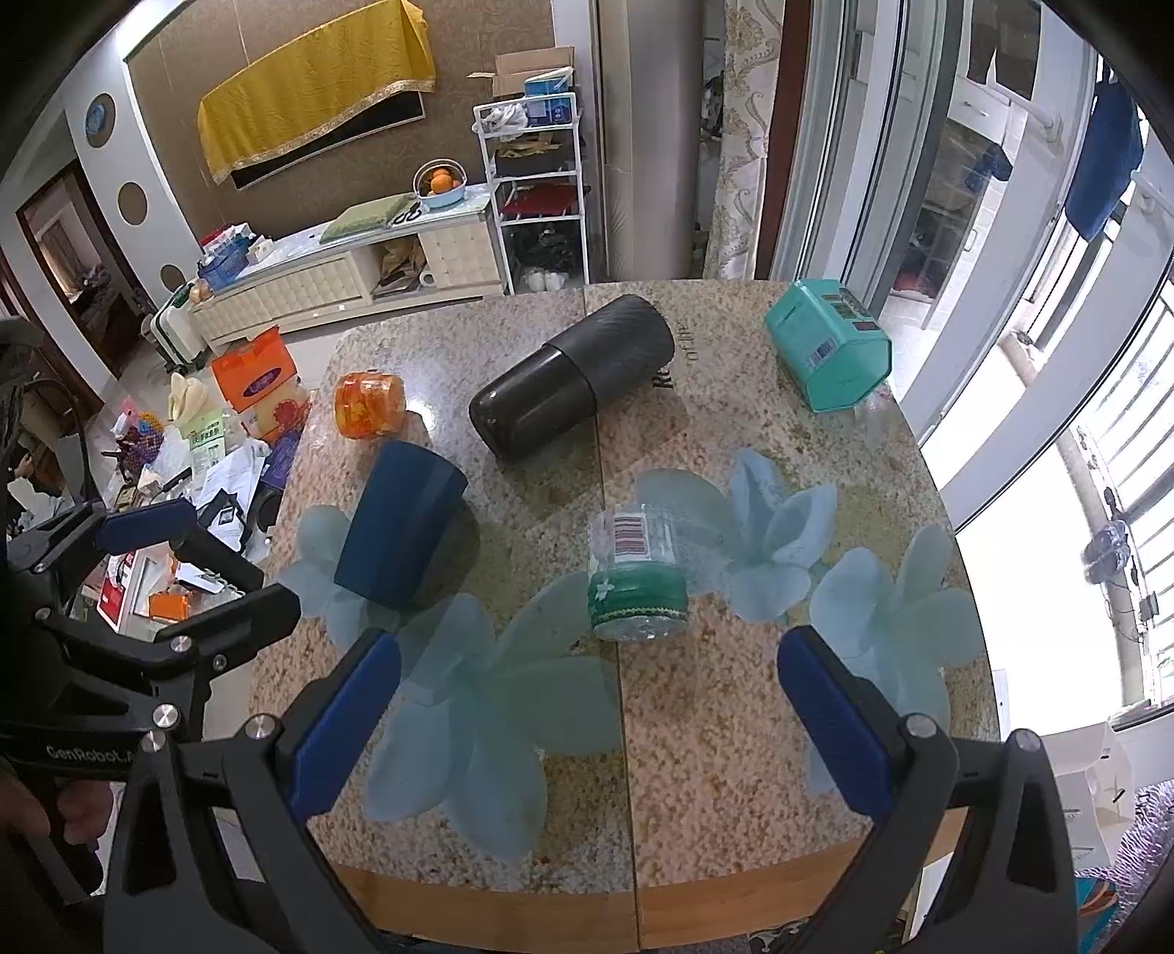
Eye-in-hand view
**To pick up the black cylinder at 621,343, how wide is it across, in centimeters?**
7.0 centimeters

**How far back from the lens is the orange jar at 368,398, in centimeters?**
36.5 centimeters

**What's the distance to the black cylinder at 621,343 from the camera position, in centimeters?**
35.5 centimeters

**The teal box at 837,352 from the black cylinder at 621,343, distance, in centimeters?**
18.3 centimeters

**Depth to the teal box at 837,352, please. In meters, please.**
0.321 meters

